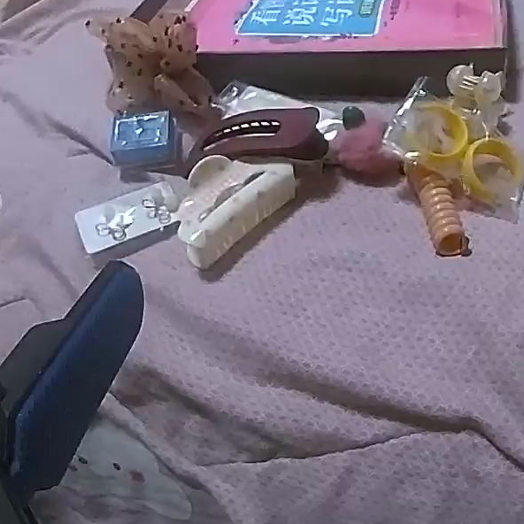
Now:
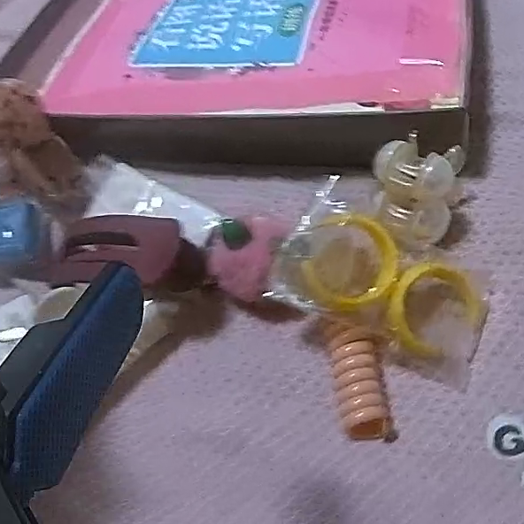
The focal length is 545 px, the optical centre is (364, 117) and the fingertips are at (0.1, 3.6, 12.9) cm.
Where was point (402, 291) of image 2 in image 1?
[472, 153]
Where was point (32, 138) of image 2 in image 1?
[178, 64]
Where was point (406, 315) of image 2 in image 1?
[475, 169]
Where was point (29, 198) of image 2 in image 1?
[167, 112]
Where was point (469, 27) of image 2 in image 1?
[505, 6]
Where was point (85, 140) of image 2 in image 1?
[219, 70]
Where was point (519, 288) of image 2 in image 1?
out of view
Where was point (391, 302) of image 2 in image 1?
[465, 159]
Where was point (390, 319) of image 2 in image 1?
[464, 170]
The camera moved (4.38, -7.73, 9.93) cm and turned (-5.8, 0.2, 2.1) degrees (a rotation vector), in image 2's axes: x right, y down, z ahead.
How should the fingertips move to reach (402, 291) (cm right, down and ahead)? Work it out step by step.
Match in image 1: (472, 153)
Lens distortion: small
Corrected for the turn = (472, 153) rotated by (5.8, -0.2, -2.1) degrees = (470, 94)
Parallax in y = 94 - 291 = -197 px
Pixels from centre = 94 - 117 = -23 px
Depth = (focal length · move down - pixels from centre · move ahead) / parallax = (545 · (-7.73) - (-23) · 9.93) / (-197) = (-4212.85 - (-228.39)) / (-197) = -3984.46 / (-197) = 20.2 cm
Right of the camera ≈ 1.5 cm
Down from the camera ≈ 6.7 cm
Offset = (right, down, depth) - fingertips = (1.5, 6.7, 20.2) - (0.1, 3.6, 12.9) = (1.4, 3.1, 7.3) cm
Would the fingertips close on that exact spot? no
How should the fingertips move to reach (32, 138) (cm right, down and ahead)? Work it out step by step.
Match in image 1: (178, 64)
Lens distortion: too large to triangulate
Depth by eye ≈ 23.9 cm
Right of the camera ≈ -16.9 cm
Down from the camera ≈ 1.1 cm
Offset = (right, down, depth) - fingertips = (-16.9, 1.1, 23.9) - (0.1, 3.6, 12.9) = (-17.0, -2.5, 11.0) cm
Would the fingertips close on that exact spot? no
